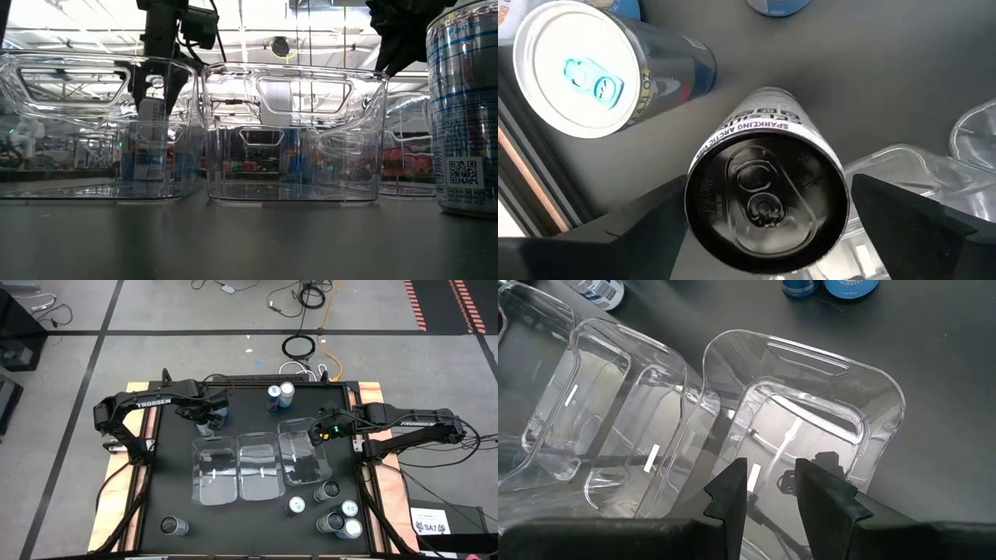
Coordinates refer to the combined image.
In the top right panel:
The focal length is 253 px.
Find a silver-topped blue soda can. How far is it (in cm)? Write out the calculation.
Pixel: (583, 66)
Edge pixels: (586, 138), (628, 19)
Apparent size = √((628 − 586)² + (138 − 19)²) = 126 px
Physical size ≈ 5.0 cm
Distance from the camera = focal length × physical size ÷ apparent size = 253 × 5.0 ÷ 126 = 10.0 cm
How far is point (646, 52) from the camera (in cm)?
9.8
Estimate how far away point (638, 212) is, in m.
0.070
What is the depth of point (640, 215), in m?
0.069
